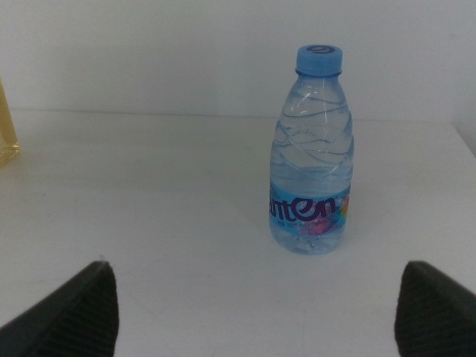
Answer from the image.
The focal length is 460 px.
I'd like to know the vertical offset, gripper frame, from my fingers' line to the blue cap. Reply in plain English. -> Moving 40 mm up aligns it.
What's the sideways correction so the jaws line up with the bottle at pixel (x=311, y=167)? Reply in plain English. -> Roughly 52 mm right.
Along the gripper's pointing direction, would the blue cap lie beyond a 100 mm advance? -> Yes
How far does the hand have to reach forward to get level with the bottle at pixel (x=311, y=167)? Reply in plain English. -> Roughly 225 mm ahead of the tips.
